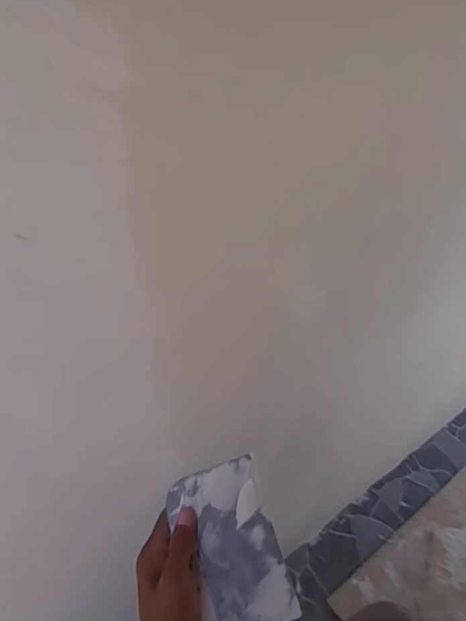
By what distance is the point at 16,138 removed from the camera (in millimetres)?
256

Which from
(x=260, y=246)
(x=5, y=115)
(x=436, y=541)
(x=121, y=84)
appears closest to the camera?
(x=5, y=115)

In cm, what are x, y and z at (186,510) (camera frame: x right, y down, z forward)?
(-4.4, 18.8, 43.7)

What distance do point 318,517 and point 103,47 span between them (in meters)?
0.899

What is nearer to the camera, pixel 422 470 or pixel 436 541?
pixel 436 541

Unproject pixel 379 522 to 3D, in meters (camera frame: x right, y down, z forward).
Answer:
(0.309, 0.447, 0.975)

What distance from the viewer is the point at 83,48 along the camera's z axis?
251 millimetres

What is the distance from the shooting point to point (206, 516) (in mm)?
435

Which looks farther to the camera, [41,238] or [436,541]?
[436,541]

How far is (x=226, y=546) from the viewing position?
1.386 ft

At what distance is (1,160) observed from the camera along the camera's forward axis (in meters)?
0.256

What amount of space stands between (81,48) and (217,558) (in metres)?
0.406

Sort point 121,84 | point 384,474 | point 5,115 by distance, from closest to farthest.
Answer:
point 5,115 < point 121,84 < point 384,474

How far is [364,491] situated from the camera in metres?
1.003

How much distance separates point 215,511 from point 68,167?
1.069ft

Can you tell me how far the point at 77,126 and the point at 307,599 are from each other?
905 millimetres

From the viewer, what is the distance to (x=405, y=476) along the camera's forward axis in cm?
105.9

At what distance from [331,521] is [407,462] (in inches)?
10.05

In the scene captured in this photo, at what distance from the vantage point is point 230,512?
433 mm

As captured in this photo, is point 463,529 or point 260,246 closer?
point 260,246

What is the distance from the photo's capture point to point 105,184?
29.6 centimetres

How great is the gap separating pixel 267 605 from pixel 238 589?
0.027 meters

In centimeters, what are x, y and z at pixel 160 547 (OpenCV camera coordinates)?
(-6.5, 21.1, 41.5)
